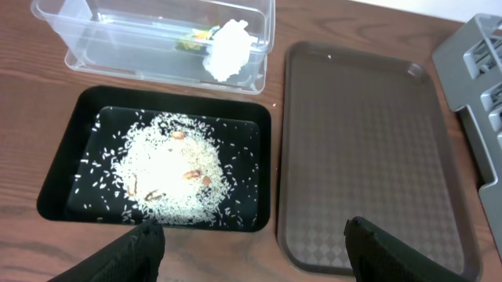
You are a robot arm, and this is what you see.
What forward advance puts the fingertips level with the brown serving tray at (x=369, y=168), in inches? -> Roughly 11.1 in ahead of the tips.
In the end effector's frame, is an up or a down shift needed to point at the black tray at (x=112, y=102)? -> It's down in the gripper's frame.
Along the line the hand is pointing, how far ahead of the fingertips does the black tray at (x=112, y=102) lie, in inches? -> 11.8 in.
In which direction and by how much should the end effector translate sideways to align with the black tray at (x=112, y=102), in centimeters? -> Looks like 21.2 cm left.
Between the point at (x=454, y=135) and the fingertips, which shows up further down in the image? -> In the image, the fingertips appear further down.
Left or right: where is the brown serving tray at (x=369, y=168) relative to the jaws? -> The answer is right.
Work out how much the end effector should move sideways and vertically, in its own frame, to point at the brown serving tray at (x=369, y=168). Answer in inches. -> It's 7.4 in right and 5.8 in down.
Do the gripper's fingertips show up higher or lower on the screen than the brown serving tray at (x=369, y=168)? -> The gripper's fingertips are lower in the photo.
